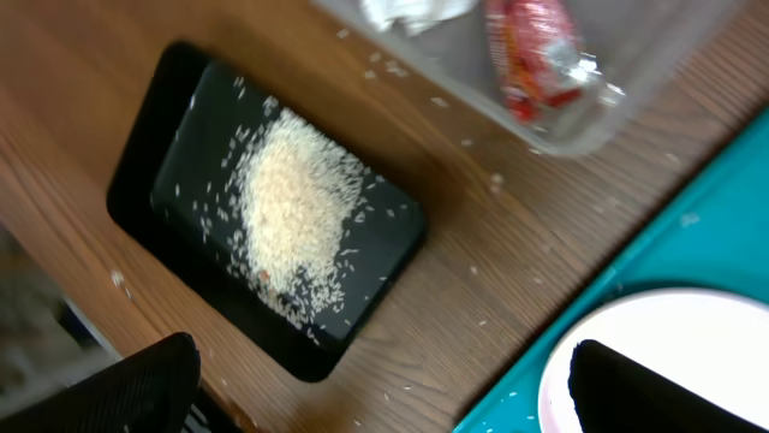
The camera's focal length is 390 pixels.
Q: To retreat from the white plate at (690, 331), should a gripper at the image's centre head left or right in the picture?
A: left
Q: Which half of the photo could be discarded by mistake without losing the part of the teal tray at (701, 248), left or right?
A: left
